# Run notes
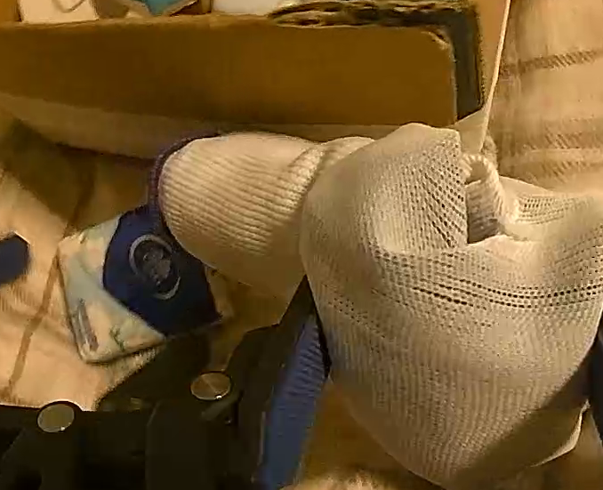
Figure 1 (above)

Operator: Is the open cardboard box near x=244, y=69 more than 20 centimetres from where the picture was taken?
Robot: no
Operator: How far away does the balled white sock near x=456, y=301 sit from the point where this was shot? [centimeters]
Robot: about 8.8 centimetres
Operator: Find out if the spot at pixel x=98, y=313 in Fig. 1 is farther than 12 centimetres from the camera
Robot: yes
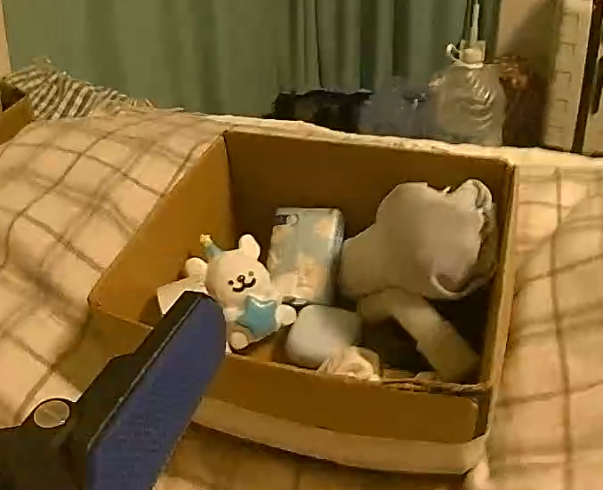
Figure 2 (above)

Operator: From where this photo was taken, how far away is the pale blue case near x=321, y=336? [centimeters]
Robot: about 36.2 centimetres
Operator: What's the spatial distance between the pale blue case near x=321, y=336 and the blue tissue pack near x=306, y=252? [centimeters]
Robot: about 6.5 centimetres
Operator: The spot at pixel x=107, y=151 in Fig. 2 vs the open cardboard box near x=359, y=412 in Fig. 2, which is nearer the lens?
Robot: the open cardboard box near x=359, y=412 in Fig. 2
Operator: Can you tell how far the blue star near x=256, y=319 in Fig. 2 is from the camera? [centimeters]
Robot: about 35.7 centimetres
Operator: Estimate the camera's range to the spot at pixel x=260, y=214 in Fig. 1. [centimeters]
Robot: about 13.2 centimetres
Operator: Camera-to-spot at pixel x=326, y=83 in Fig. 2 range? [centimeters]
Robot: about 243.0 centimetres
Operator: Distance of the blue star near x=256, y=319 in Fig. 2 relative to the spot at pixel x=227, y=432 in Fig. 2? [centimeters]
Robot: about 7.8 centimetres
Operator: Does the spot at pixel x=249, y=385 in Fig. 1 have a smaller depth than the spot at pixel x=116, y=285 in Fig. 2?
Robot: yes
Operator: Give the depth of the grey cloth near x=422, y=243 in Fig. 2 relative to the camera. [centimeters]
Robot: about 31.9 centimetres
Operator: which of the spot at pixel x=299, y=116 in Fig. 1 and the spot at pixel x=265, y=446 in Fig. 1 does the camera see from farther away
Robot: the spot at pixel x=299, y=116 in Fig. 1
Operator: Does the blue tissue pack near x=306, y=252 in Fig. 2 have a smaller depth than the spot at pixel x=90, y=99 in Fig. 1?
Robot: no
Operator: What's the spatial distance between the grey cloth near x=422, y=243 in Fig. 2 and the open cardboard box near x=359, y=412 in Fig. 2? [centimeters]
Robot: about 11.5 centimetres
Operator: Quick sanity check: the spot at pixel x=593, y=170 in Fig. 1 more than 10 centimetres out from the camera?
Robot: yes
